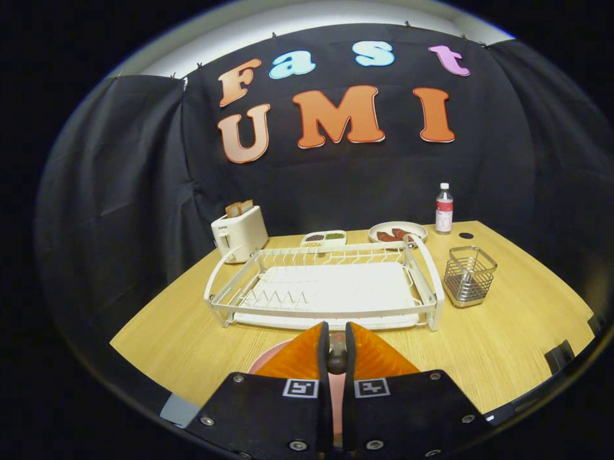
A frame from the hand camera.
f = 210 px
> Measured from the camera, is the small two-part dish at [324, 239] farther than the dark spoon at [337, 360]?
Yep
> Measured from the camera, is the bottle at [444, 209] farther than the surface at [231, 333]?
Yep
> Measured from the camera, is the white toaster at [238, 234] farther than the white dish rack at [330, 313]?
Yep
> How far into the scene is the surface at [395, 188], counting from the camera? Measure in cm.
The depth is 73.6 cm.
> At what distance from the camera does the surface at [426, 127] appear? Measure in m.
0.615 m or so.
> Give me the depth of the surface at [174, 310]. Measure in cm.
It's 40.5 cm away.
